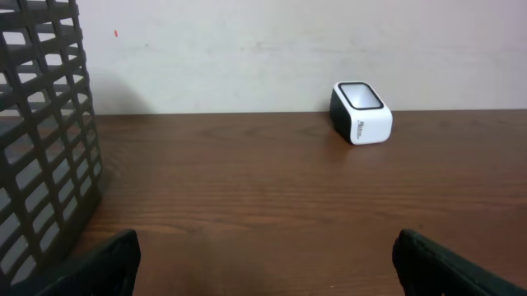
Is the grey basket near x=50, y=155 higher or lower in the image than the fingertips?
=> Higher.
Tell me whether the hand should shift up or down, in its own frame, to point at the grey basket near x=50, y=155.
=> Down.
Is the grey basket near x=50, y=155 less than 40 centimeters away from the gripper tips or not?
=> Yes.
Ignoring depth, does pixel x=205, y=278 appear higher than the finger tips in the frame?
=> No.
